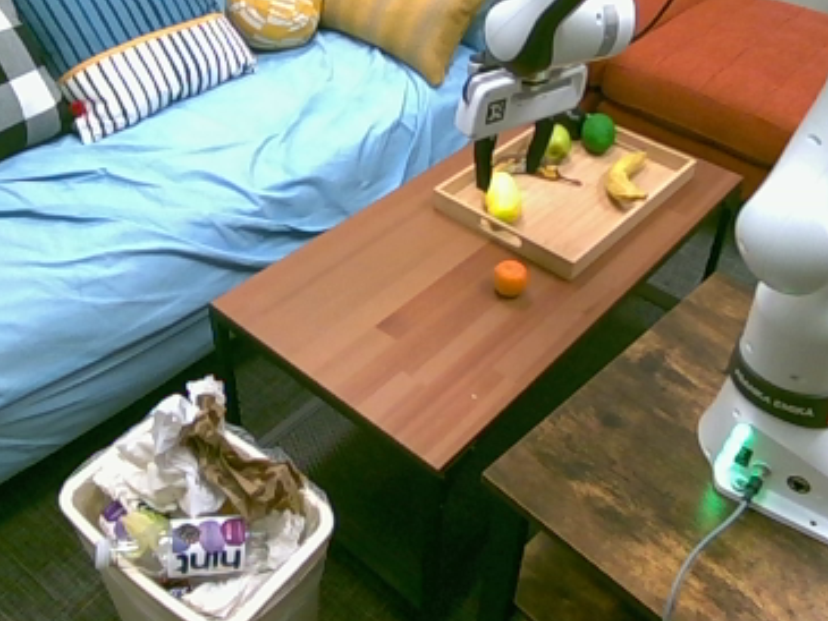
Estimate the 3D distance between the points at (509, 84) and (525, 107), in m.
0.055
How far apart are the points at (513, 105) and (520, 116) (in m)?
0.026
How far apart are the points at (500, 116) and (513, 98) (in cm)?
2.9
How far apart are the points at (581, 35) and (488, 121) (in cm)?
19.3
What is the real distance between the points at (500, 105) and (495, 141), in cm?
6.0
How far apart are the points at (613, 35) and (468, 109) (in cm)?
20.2
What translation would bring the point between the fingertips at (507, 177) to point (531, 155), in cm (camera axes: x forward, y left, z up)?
0.6, -3.5, 3.2
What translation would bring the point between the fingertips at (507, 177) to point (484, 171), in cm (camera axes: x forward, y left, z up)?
-4.8, 3.6, 0.8
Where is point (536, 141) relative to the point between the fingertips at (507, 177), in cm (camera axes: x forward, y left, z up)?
-1.0, -3.9, 5.0
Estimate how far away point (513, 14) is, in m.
0.942
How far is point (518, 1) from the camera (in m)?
0.938
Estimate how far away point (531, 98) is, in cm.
115.1
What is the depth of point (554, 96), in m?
1.178
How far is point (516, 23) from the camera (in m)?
0.942
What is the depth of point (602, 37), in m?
0.984
